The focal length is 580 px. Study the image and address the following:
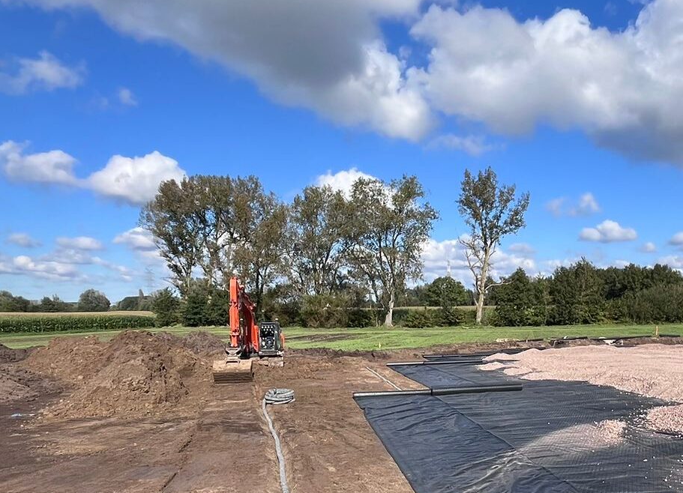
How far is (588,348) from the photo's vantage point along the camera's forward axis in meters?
24.5

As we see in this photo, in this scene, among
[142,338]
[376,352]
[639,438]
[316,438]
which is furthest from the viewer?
[376,352]

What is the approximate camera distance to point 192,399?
15.0m

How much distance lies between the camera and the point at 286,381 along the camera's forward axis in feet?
59.9

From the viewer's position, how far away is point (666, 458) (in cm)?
684

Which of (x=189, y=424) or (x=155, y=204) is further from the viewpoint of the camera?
(x=155, y=204)

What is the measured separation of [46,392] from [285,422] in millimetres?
8538

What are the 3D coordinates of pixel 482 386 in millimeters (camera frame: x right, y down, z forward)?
(3702, 3714, 14455)

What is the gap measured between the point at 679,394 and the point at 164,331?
1585 inches

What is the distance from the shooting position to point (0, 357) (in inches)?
971

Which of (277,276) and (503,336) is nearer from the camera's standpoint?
(503,336)

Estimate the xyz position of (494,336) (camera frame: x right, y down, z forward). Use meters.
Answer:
(9.37, 5.60, 33.88)

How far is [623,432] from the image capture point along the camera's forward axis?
8.46 m

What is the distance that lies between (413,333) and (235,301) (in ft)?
76.2

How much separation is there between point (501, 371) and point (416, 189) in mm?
33873

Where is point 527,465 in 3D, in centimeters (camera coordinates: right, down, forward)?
(251, 300, 724)

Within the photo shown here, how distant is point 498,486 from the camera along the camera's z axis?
6502mm

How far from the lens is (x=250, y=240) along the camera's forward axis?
52.1 metres

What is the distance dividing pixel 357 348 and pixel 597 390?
671 inches

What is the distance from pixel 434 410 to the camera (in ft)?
39.1

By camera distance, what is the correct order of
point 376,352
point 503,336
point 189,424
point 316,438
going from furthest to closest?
point 503,336, point 376,352, point 189,424, point 316,438

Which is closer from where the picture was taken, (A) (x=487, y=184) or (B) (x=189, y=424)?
(B) (x=189, y=424)

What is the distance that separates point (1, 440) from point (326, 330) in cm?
3520
